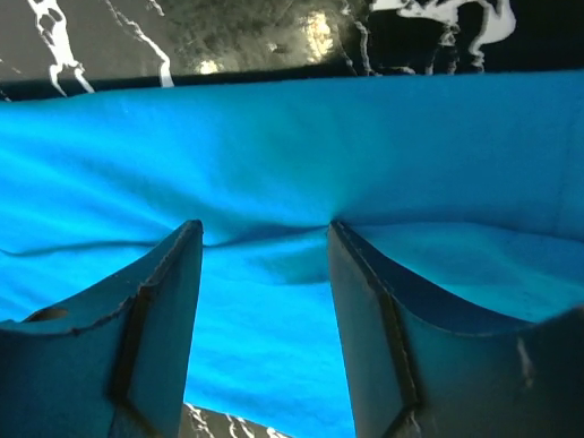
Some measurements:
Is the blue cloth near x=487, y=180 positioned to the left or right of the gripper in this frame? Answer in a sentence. The blue cloth near x=487, y=180 lies to the gripper's right.
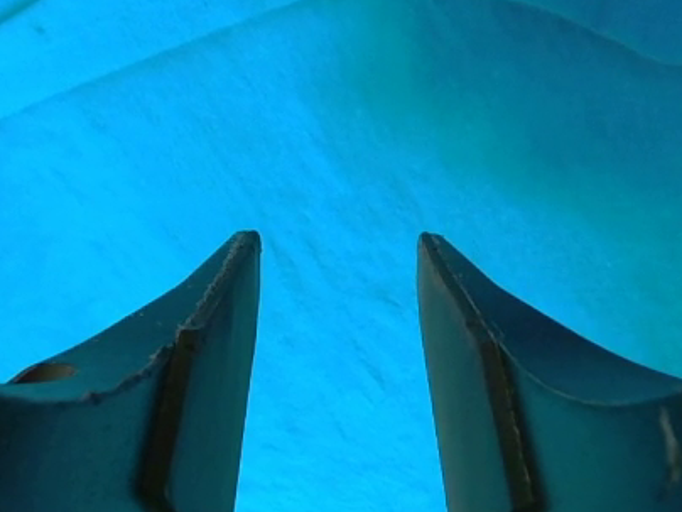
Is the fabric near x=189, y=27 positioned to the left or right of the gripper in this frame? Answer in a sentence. The fabric near x=189, y=27 lies to the gripper's left.
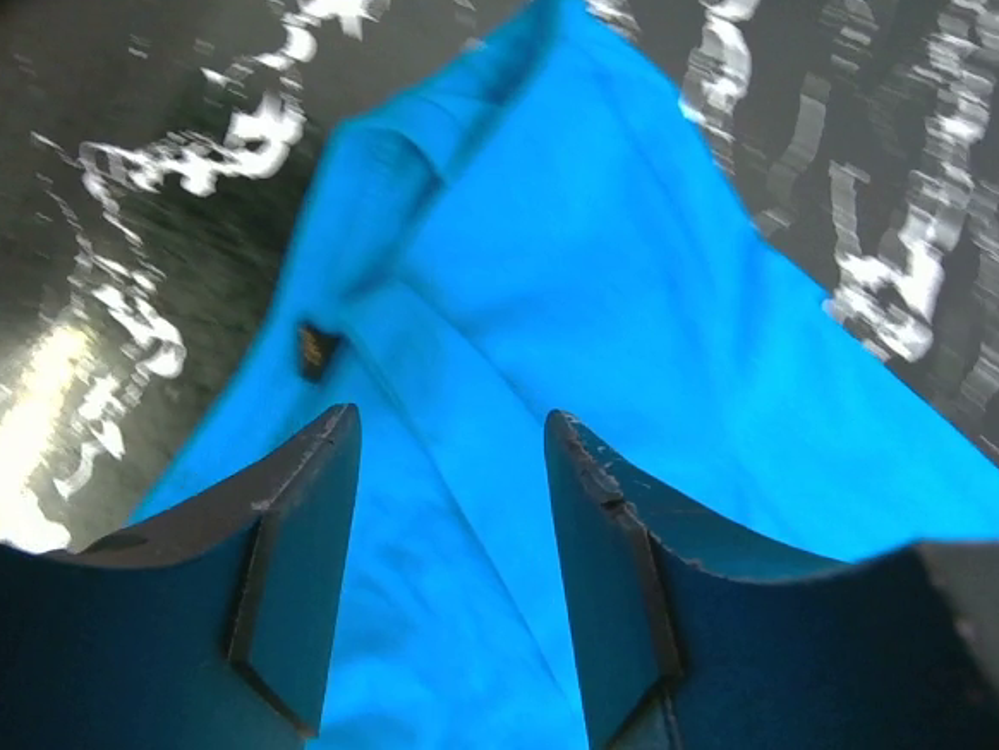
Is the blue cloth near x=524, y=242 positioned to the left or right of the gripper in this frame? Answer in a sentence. The blue cloth near x=524, y=242 lies to the gripper's right.
